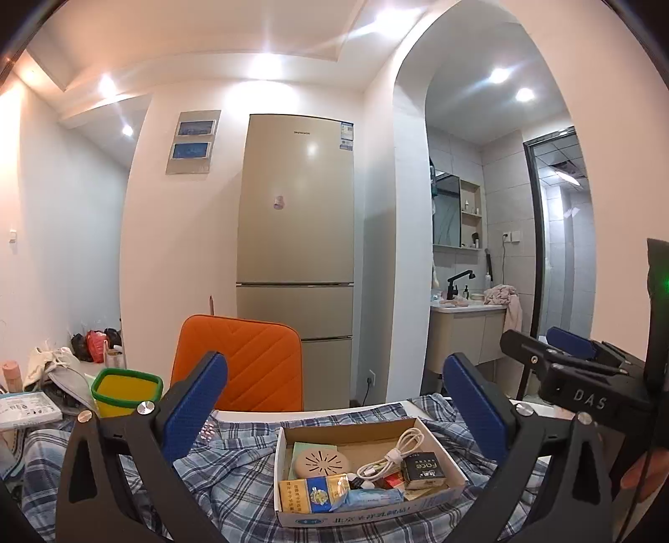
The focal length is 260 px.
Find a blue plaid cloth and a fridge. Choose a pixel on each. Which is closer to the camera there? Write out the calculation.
Blue plaid cloth: at (234, 460), depth ≈ 29.6 cm
Fridge: at (297, 251), depth ≈ 109.7 cm
Compare the depths: 29.6 < 109.7
Answer: blue plaid cloth
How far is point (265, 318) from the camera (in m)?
1.072
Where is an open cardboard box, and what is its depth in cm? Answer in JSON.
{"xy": [356, 435], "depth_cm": 38.2}
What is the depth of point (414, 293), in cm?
134.2
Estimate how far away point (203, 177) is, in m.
1.419
